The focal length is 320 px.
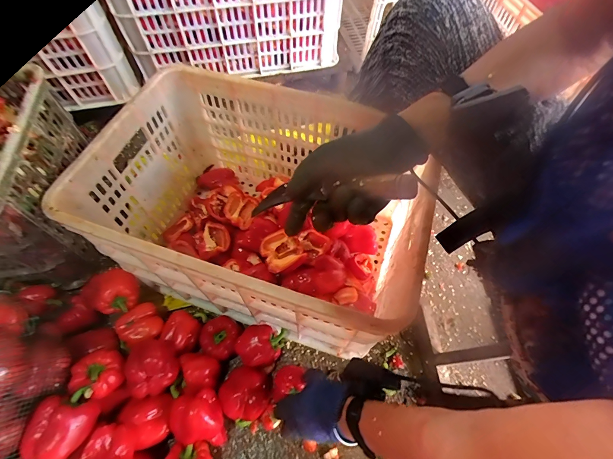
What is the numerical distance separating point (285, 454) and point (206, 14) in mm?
896

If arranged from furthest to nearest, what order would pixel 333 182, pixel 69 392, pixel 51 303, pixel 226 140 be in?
pixel 226 140
pixel 51 303
pixel 69 392
pixel 333 182

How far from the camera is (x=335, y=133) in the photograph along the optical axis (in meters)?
0.59

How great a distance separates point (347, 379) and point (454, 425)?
173 millimetres

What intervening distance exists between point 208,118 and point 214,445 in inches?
24.40

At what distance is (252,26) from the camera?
727 millimetres

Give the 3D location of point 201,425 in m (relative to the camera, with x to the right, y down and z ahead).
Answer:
(-0.161, 0.299, 0.489)

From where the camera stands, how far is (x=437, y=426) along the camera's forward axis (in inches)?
10.31

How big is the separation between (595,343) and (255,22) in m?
0.81

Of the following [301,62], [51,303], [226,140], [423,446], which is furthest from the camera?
[301,62]

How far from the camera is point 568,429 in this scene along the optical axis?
6.29 inches

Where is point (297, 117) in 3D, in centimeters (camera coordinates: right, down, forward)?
(-1.7, -20.8, 59.2)

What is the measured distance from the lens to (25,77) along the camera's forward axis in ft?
1.95

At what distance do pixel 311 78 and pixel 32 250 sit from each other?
79.8 centimetres

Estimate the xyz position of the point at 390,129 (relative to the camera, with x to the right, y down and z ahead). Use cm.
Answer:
(8.7, -10.4, 33.3)

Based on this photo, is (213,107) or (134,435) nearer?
(134,435)

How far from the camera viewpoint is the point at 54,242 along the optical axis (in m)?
0.58

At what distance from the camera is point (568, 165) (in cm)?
22.6

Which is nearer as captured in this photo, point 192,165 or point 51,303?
point 51,303

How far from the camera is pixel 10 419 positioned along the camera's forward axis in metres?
0.42

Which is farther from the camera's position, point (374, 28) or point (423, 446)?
point (374, 28)

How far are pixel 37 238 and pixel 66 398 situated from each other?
0.863 feet

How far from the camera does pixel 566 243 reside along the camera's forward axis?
7.80 inches
